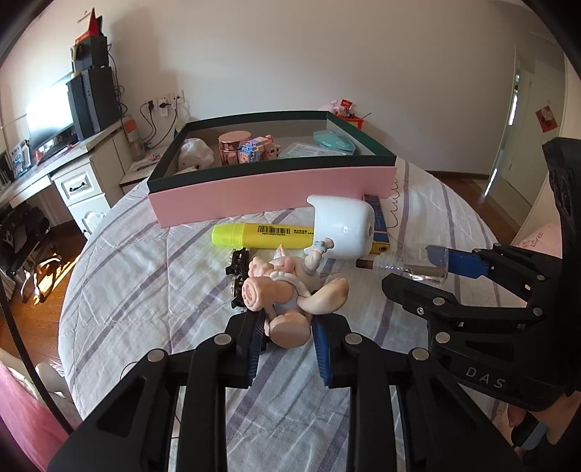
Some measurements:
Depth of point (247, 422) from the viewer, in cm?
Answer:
9.7 centimeters.
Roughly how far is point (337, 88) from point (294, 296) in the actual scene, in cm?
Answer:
153.7 centimeters.
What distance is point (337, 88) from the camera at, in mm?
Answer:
1203 millimeters.
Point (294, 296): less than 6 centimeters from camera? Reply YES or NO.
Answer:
NO.
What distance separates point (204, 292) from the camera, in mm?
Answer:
167 millimeters.
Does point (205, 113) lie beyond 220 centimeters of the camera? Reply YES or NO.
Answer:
NO.
